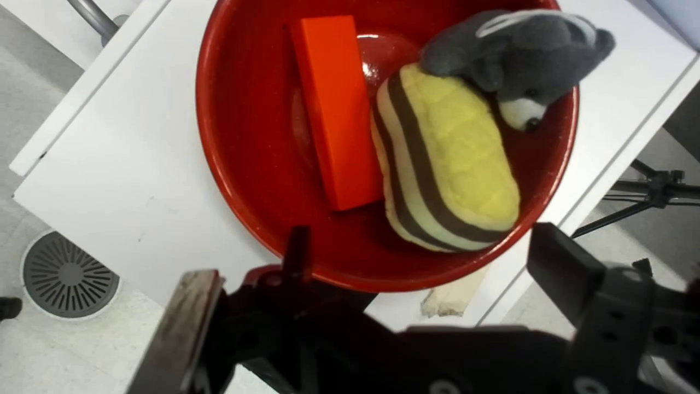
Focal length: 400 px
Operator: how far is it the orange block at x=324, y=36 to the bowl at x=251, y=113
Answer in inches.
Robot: 2.0 inches.
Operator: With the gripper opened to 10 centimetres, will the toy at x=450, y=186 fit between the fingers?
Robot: Yep.
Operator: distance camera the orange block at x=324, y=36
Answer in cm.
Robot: 19.2 centimetres.
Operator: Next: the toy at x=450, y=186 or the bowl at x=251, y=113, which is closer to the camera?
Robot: The toy.
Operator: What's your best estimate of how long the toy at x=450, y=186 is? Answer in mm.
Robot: 76 millimetres.
